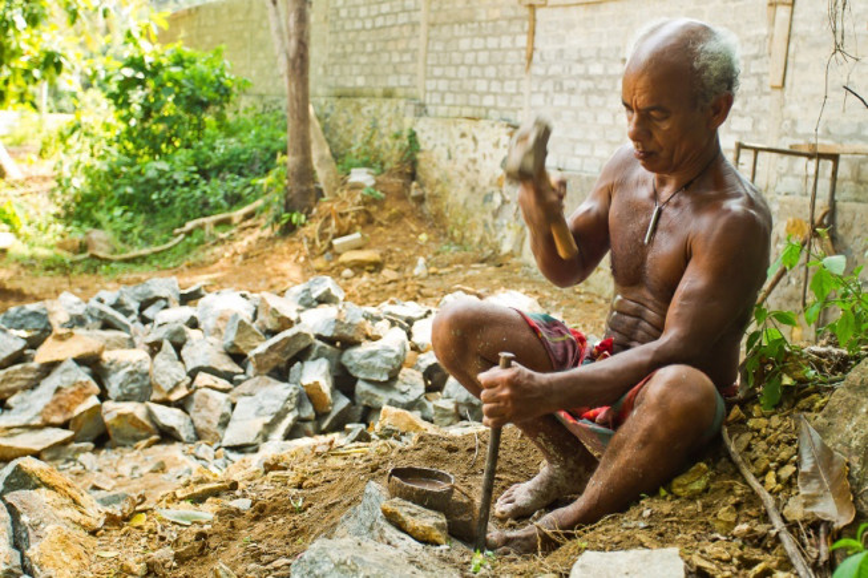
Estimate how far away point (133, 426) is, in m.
4.852
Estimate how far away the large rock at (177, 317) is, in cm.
619.9
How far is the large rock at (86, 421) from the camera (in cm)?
485.9
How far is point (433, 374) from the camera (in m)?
5.352
